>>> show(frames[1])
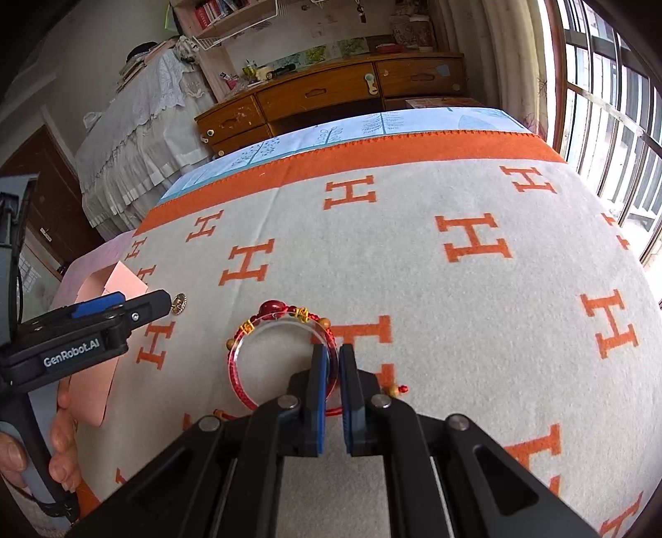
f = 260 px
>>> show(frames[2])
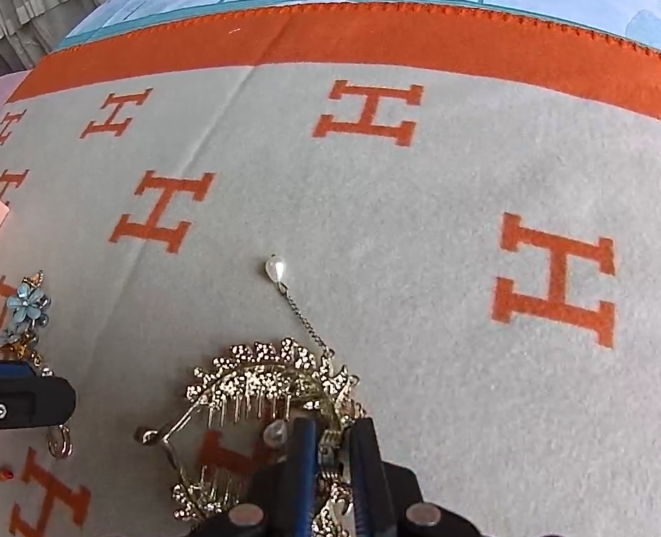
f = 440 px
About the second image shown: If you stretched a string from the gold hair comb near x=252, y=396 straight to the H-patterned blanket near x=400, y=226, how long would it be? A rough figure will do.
3 inches
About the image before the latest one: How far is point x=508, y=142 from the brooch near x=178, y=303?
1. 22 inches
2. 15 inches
2
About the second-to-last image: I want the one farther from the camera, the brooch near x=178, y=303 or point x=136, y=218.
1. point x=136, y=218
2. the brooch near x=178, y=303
1
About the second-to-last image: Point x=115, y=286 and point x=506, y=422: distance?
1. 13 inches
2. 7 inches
1
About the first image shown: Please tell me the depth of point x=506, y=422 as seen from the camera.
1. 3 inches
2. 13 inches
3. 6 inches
1
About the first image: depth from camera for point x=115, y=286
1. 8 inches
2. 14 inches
1
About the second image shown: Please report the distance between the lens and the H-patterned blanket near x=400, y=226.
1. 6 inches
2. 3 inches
1
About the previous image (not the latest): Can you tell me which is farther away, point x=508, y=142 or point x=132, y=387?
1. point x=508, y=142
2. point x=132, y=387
1
